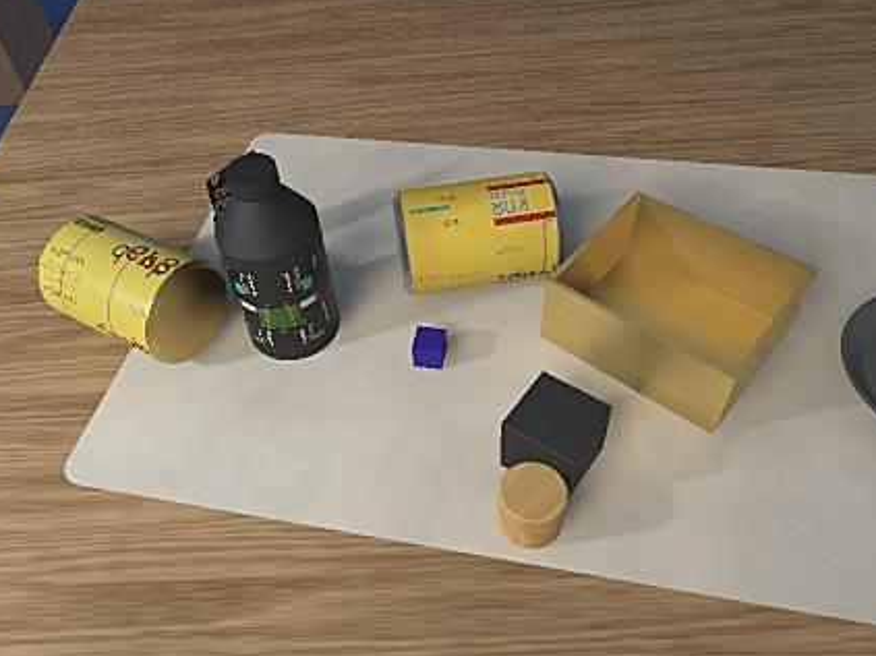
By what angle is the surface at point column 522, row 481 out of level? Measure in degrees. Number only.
0

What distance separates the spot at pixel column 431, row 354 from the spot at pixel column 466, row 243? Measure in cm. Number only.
7.8

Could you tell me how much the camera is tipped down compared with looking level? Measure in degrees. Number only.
49

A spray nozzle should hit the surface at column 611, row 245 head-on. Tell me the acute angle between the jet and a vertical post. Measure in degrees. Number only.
90

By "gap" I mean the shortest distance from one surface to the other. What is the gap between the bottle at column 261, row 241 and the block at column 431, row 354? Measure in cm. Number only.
6.0

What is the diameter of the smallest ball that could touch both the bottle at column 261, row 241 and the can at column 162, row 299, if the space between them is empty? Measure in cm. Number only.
1.2

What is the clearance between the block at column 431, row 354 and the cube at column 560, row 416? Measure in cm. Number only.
7.1

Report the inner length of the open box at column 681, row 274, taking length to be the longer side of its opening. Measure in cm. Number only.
11.9

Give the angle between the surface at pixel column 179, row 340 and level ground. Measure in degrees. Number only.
90

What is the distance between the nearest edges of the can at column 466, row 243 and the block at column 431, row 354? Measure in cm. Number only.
2.9

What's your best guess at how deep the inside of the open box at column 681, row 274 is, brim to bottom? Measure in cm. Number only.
5.2

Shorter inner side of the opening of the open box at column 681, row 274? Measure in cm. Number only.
10.2

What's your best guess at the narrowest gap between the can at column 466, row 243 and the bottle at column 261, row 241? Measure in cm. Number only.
4.9

